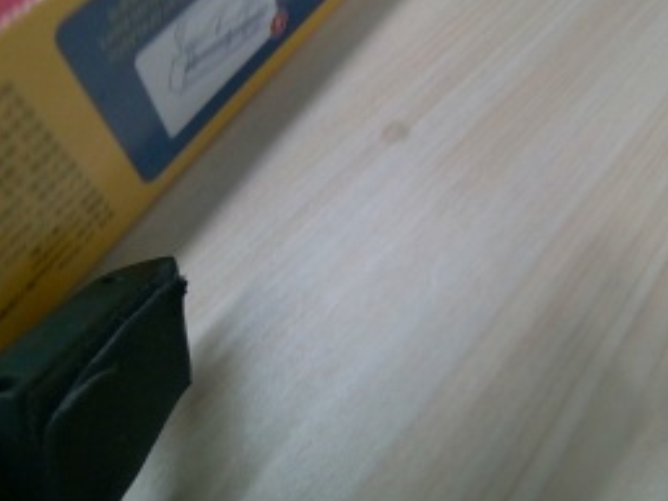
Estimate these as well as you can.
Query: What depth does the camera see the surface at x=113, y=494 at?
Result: 0.072 m
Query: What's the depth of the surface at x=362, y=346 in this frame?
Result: 0.113 m
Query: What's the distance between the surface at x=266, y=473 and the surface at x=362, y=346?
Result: 0.029 m
